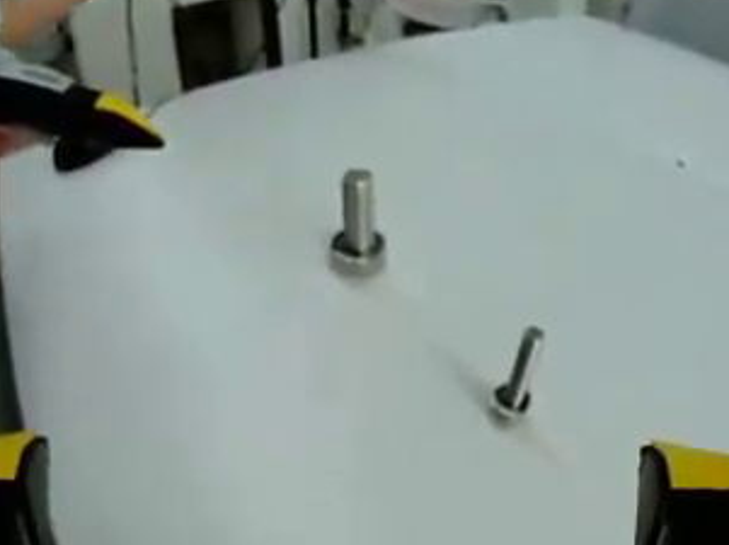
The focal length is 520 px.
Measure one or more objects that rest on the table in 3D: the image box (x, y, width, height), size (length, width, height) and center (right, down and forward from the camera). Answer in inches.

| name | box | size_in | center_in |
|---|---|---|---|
| silver metal bolt | [492, 327, 53, 94] | [0.6, 0.4, 2.2] | [2.9, 2.1, 9.2] |

